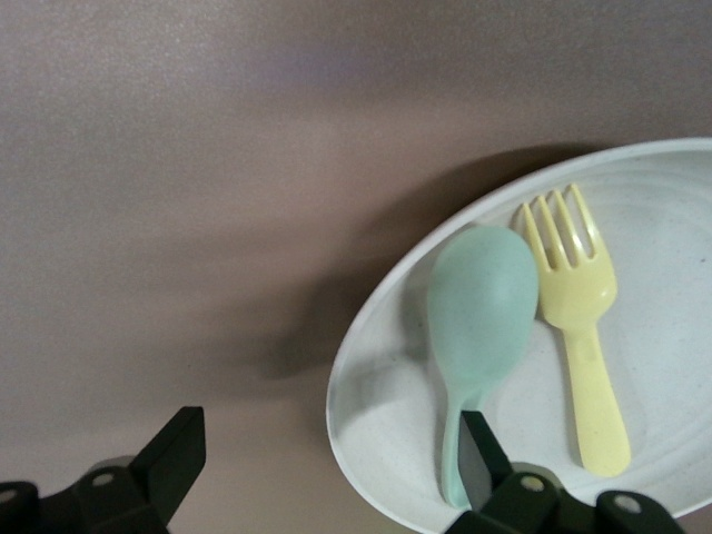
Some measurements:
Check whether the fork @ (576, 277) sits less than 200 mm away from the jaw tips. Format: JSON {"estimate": true}
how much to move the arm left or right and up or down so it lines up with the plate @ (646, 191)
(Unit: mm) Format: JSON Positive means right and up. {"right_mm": 108, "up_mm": 91}
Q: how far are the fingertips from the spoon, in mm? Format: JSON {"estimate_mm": 80}
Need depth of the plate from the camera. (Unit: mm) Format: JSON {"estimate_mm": 145}
